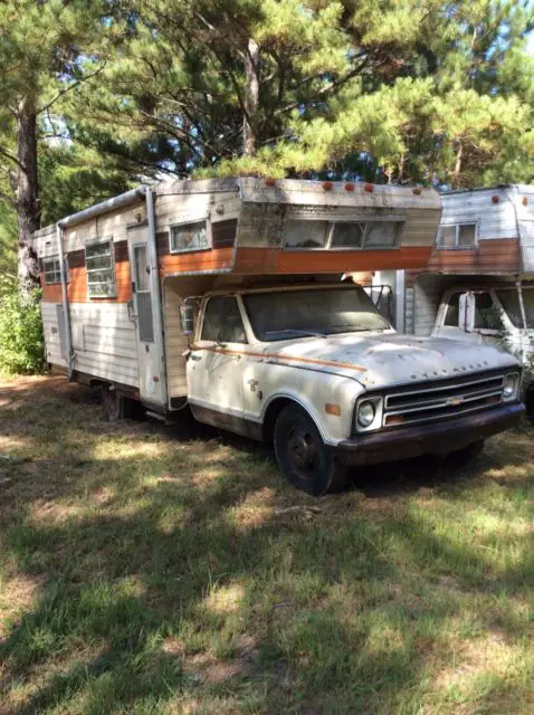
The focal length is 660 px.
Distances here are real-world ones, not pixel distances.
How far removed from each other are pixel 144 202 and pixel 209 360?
1.74 meters

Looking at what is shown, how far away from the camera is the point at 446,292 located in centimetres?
891

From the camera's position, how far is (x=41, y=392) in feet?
33.7

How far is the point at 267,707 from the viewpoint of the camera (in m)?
2.67

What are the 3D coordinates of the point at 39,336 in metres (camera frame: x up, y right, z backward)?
(0.38, -4.13, -12.02)

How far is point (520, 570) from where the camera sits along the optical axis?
370 centimetres

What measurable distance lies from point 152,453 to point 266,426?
153cm

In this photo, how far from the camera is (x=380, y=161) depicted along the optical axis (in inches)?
427

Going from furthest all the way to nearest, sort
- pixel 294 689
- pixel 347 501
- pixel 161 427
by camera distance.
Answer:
pixel 161 427 > pixel 347 501 > pixel 294 689

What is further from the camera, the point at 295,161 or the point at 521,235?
the point at 295,161

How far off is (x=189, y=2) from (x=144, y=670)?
1029 centimetres

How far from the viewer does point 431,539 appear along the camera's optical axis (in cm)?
407

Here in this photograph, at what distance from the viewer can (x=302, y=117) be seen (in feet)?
40.3

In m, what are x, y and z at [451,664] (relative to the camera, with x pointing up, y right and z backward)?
(-1.34, 0.81, -2.89)

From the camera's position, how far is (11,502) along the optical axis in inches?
200

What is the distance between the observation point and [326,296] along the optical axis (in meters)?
6.21

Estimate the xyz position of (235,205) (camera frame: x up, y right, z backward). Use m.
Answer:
(1.19, -0.25, -5.18)

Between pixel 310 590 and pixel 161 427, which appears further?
pixel 161 427

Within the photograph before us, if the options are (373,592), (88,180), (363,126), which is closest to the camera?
(373,592)

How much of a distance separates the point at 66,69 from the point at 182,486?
29.4ft

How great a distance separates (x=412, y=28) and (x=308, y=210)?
6994mm

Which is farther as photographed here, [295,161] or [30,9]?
[295,161]

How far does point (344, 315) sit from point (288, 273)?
0.76 m
